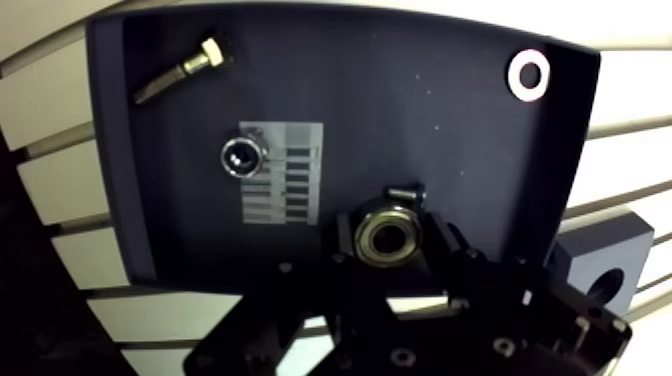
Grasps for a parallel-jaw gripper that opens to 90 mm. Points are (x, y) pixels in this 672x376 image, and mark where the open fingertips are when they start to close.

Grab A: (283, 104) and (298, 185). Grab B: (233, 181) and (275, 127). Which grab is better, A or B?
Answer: B

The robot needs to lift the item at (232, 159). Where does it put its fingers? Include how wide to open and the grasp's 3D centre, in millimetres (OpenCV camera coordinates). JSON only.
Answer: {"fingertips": [[203, 133], [291, 165]], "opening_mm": 41, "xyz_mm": [-32, -18, 163]}

